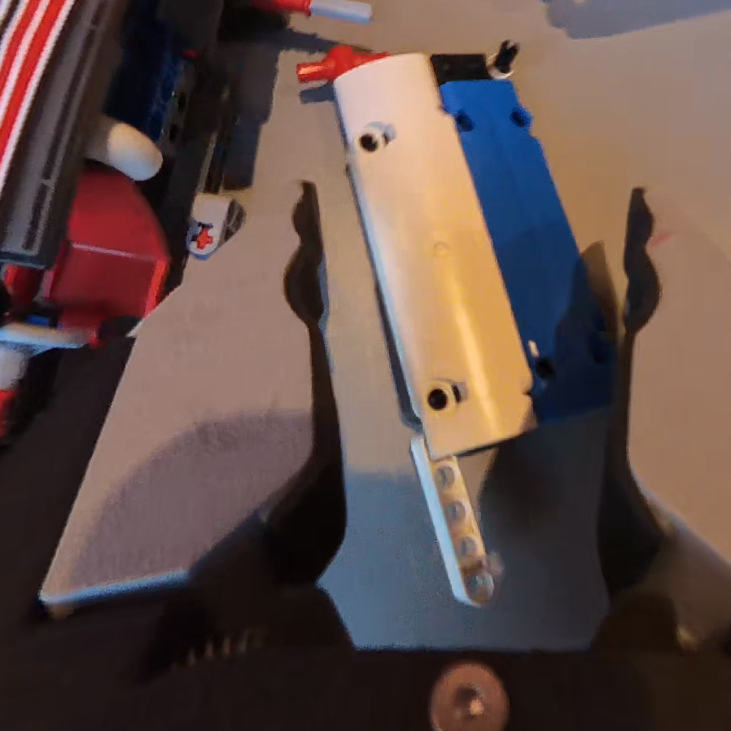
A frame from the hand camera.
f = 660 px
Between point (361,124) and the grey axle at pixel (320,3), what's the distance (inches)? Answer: 1.3 in.
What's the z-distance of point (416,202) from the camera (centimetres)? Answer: 15.1 cm.
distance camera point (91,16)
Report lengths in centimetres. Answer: 10.6 cm.
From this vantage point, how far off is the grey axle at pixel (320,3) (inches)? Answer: 6.1 in.
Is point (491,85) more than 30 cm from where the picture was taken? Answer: No.
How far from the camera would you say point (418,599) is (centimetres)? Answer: 17.1 cm.
